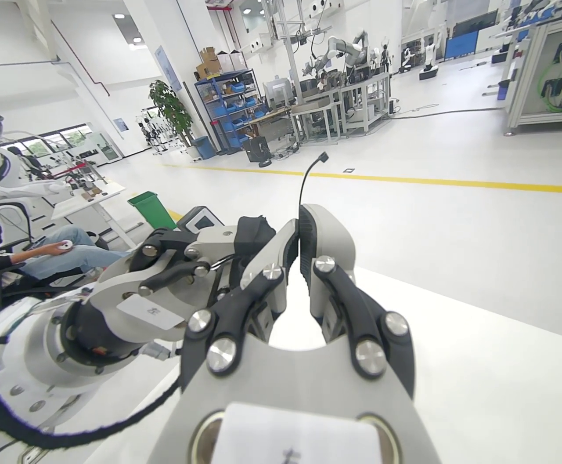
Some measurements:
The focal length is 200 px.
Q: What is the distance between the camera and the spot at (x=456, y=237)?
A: about 4.1 feet
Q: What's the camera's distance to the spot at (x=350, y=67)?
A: about 10.4 feet
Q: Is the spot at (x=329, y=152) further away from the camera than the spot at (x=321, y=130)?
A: nope
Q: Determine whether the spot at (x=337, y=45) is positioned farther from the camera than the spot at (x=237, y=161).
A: nope
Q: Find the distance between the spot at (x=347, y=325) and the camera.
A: about 0.2 feet
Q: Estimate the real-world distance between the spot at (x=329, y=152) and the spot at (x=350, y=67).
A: about 4.7 feet
